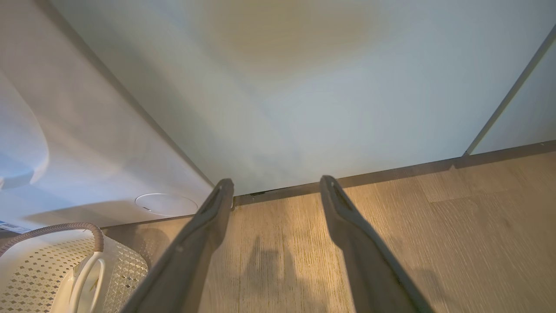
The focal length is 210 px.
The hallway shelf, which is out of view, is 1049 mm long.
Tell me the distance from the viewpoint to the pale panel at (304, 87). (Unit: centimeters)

21.6 centimetres

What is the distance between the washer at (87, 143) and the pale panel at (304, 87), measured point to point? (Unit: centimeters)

27.2 centimetres

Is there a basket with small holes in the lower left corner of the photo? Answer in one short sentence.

Yes, there is a basket with small holes in the lower left corner.

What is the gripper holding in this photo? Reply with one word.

Nothing

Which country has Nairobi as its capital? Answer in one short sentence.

Nairobi is the capital of Kenya.

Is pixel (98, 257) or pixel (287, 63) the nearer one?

pixel (287, 63)

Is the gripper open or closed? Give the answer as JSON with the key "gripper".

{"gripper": "open"}

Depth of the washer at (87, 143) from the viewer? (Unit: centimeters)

25.4 centimetres

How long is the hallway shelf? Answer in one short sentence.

The hallway shelf is 1049 mm long.

